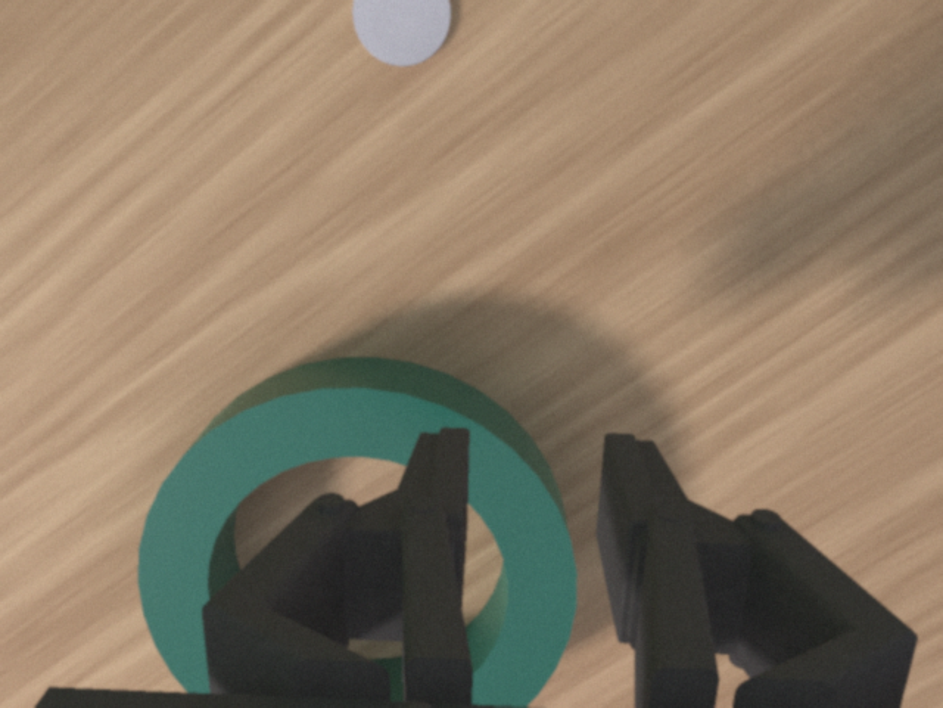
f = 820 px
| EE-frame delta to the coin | left 1.2 in, then up 3.5 in, then forward 2.1 in |
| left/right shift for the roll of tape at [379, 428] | left 1.4 in |
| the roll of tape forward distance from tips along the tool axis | 1.1 in |
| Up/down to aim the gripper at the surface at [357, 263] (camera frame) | up |
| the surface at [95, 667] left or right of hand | left |
